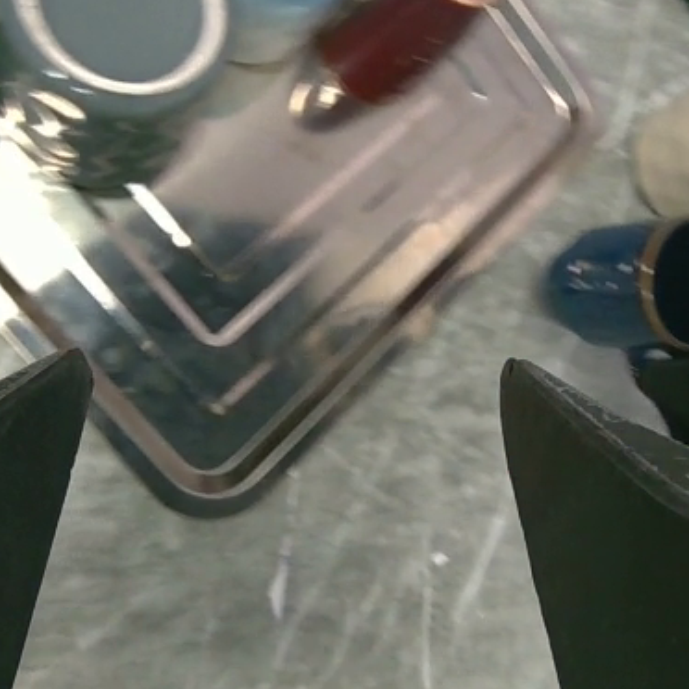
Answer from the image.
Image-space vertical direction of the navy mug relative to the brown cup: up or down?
down
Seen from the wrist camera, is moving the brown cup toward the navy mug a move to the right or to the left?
right
